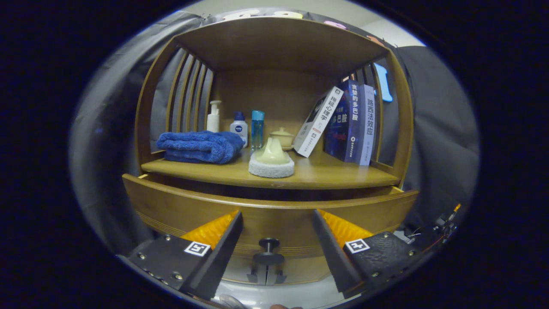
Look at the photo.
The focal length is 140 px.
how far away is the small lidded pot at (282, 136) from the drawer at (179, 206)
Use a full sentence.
In the real scene, the drawer at (179, 206) and the small lidded pot at (282, 136) are separated by 342 mm, point to point.

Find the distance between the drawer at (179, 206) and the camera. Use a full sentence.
The drawer at (179, 206) is at a depth of 136 mm.

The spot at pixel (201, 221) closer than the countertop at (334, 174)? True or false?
True.

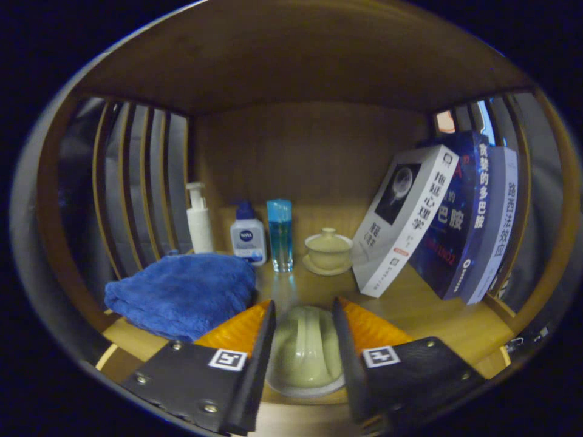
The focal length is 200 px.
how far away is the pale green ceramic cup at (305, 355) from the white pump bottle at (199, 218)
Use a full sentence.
In the real scene, the white pump bottle at (199, 218) and the pale green ceramic cup at (305, 355) are separated by 307 mm, point to point.

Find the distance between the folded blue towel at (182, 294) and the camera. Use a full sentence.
The folded blue towel at (182, 294) is at a depth of 176 mm.

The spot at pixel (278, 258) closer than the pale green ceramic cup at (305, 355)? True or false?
False.

